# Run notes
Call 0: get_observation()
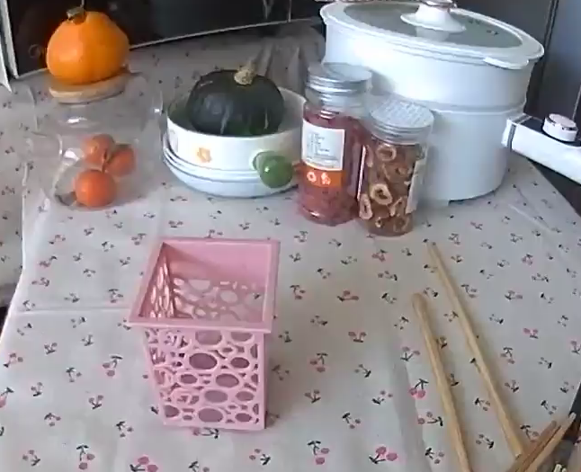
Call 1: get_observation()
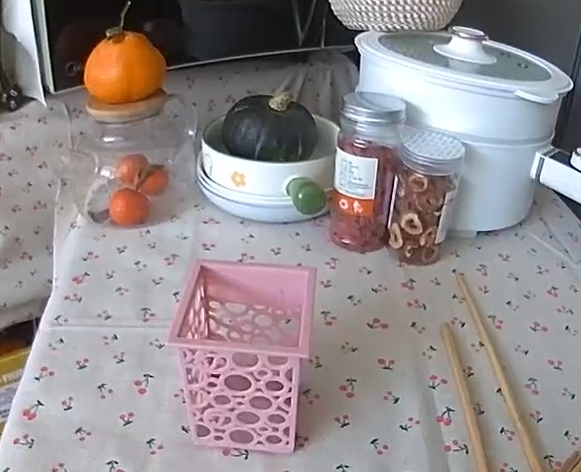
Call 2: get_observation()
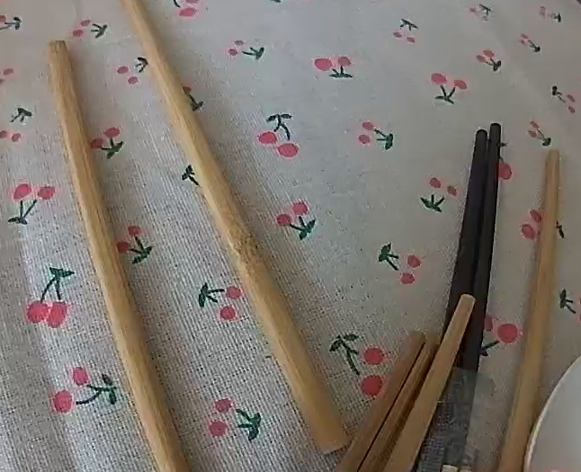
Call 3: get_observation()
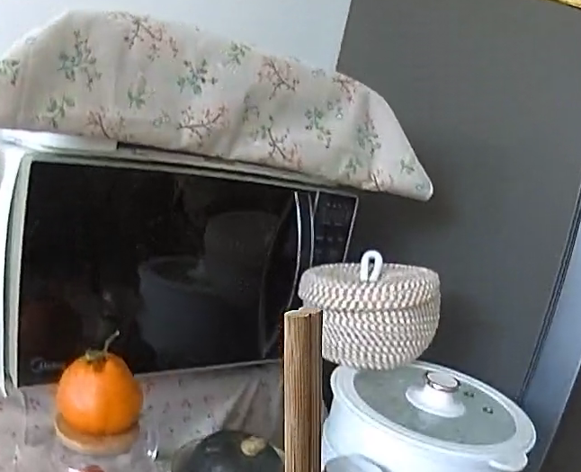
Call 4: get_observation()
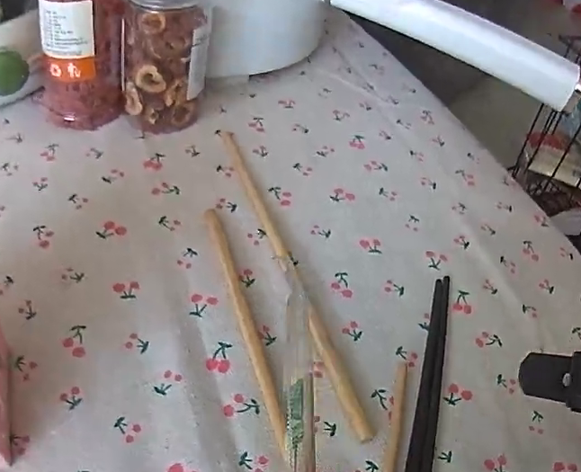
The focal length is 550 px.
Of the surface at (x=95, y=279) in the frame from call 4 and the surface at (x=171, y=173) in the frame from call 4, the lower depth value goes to the surface at (x=95, y=279) in the frame from call 4.
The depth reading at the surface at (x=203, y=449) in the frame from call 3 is 0.528 meters.
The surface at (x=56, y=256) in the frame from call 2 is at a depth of 0.150 meters.
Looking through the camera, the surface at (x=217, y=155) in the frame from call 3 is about 0.613 meters away.
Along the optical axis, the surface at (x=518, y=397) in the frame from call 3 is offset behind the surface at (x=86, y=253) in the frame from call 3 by 0.205 meters.
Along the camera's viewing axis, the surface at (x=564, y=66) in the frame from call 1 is 0.709 meters out.
